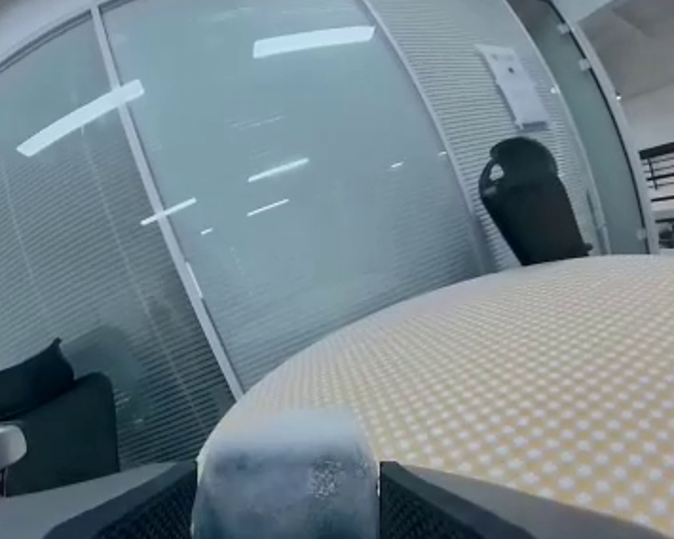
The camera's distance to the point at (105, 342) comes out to 74.2 cm.
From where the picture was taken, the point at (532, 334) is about 40.5 cm away.
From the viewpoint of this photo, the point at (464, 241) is 114.2 cm away.
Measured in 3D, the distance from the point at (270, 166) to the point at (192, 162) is 25.8 cm.
